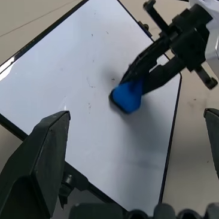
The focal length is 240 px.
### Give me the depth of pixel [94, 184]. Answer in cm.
~8.3 cm

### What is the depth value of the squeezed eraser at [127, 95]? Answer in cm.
~10.8 cm

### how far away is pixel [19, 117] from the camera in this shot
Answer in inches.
~2.9 in

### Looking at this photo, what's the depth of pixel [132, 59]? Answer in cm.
~13.5 cm

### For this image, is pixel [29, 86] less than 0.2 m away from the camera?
yes

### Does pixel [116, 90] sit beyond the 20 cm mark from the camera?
no

